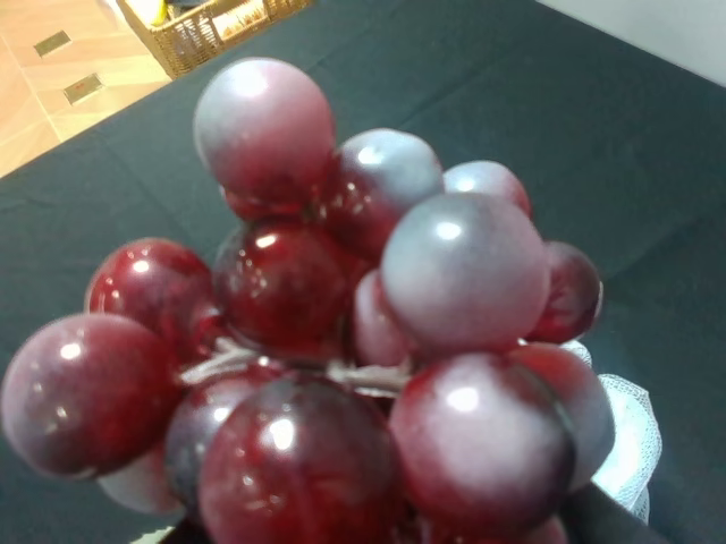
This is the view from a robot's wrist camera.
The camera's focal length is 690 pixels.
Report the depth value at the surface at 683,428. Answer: Somewhere near 0.346 m.
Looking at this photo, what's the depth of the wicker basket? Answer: Estimated at 0.897 m.
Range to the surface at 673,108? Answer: Maybe 0.475 m.
